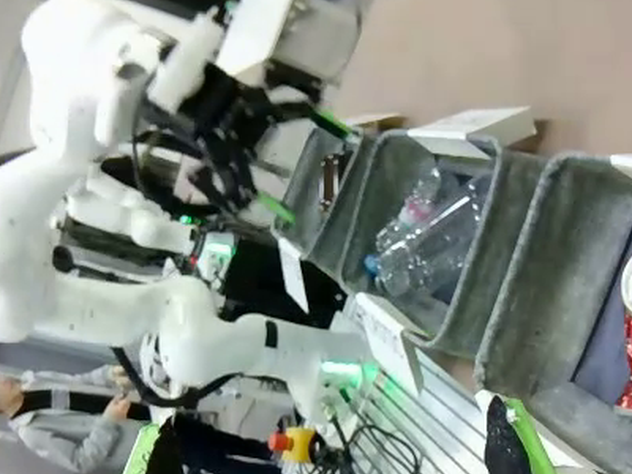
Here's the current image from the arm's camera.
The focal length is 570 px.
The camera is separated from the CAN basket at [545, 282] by forty-nine centimetres.
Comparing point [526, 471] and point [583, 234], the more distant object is point [583, 234].
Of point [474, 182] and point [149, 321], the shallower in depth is point [474, 182].
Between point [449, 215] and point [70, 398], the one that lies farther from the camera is point [70, 398].
